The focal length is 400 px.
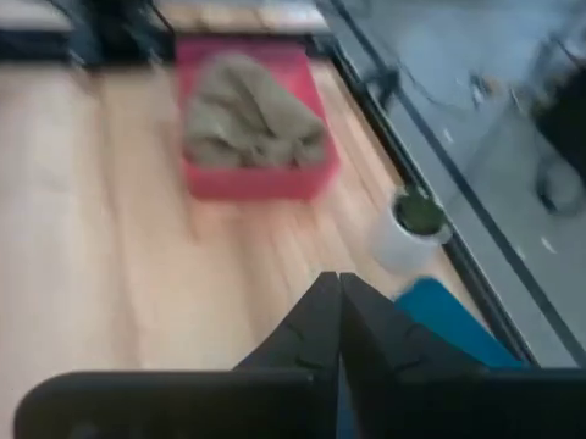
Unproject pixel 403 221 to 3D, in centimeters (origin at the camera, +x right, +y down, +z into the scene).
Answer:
(12.6, 0.2, 45.0)

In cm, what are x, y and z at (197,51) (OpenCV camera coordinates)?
(-15.2, -26.6, 63.5)

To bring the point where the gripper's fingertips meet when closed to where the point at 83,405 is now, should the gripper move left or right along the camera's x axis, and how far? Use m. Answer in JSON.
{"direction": "left", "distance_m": 0.032}

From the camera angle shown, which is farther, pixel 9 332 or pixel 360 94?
pixel 360 94

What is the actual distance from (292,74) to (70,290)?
420mm

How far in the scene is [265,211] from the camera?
0.503m

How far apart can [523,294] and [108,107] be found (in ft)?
5.263

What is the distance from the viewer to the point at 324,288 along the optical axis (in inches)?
3.66

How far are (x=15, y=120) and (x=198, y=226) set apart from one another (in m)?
0.277

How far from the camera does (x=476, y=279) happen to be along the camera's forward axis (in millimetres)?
487

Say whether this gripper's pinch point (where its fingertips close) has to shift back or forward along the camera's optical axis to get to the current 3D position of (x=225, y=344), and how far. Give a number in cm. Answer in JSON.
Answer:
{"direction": "forward", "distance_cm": 29.0}

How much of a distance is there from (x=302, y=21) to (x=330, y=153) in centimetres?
42.7

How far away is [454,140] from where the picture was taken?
2029 mm

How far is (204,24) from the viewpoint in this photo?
707mm

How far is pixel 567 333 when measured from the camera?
147.8 centimetres

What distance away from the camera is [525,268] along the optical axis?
1622mm

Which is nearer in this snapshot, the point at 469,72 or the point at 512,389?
the point at 512,389

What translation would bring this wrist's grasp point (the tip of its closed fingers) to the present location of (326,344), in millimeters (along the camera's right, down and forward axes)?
(-8, 1, -43)

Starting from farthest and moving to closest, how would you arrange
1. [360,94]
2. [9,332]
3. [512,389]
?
1. [360,94]
2. [9,332]
3. [512,389]

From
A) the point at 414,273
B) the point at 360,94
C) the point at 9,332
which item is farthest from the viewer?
the point at 360,94

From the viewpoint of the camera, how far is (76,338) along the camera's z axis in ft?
1.230

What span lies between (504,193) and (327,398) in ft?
6.870

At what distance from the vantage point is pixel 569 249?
1.731 m

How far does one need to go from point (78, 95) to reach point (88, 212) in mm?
203

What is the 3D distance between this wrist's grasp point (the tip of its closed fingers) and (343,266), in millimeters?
375

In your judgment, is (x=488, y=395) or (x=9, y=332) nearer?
(x=488, y=395)

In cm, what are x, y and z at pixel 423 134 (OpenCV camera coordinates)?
(66.6, -43.4, 201.8)
